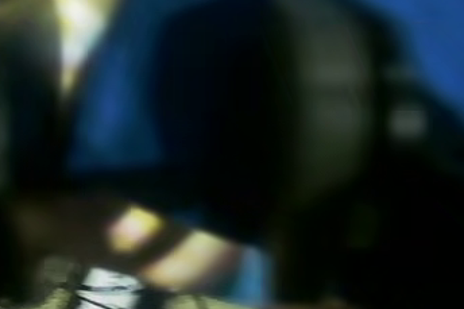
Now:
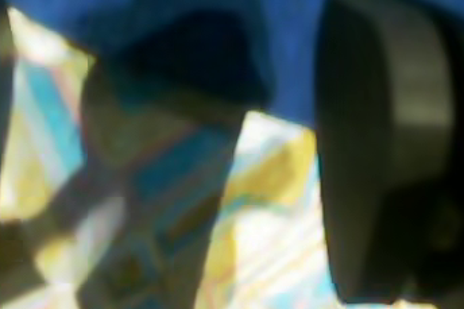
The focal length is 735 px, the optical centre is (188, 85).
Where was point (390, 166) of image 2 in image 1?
on the gripper
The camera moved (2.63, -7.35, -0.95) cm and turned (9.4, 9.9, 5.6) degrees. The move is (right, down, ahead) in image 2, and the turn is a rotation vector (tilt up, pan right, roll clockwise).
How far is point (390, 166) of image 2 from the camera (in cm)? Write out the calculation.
Match in image 1: it moves with the camera, so can't triangulate
Depth by eye ≈ 8.2 cm
